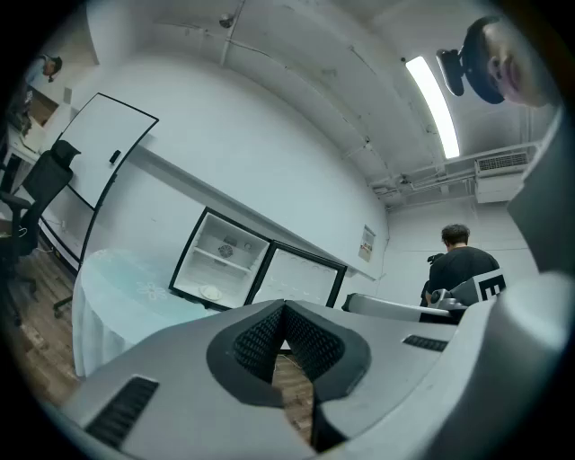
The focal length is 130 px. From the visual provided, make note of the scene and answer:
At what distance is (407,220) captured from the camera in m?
2.30

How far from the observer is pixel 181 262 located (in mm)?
555

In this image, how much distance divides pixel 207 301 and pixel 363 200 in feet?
8.18

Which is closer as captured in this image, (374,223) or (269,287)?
(269,287)

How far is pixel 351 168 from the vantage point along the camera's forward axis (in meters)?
2.06

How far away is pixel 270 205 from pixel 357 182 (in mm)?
1659

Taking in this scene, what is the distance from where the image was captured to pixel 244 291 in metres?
0.73

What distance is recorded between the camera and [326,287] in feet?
2.08

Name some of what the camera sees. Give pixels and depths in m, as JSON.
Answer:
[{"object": "plate", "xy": [209, 292], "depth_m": 0.641}]

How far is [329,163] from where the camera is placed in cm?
177.7

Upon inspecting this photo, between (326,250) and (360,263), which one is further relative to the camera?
(360,263)

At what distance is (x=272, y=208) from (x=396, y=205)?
282.3 cm

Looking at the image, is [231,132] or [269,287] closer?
[269,287]

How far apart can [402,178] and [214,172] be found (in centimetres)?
268.7

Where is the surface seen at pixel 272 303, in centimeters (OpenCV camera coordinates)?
(-1.2, 5.7, 9.9)

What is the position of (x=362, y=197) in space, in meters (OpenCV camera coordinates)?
(1.295, -0.583, 2.156)

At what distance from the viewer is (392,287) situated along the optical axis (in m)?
2.05

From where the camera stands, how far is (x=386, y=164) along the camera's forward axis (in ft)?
5.97
